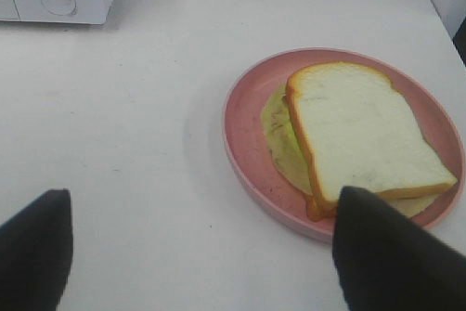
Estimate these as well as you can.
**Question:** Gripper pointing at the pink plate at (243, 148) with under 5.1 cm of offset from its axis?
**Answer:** Nope.

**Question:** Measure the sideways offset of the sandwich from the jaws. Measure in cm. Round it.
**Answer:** 13 cm to the right.

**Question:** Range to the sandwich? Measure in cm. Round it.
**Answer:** 38 cm.

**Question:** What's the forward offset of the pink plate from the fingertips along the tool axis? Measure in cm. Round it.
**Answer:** 27 cm.

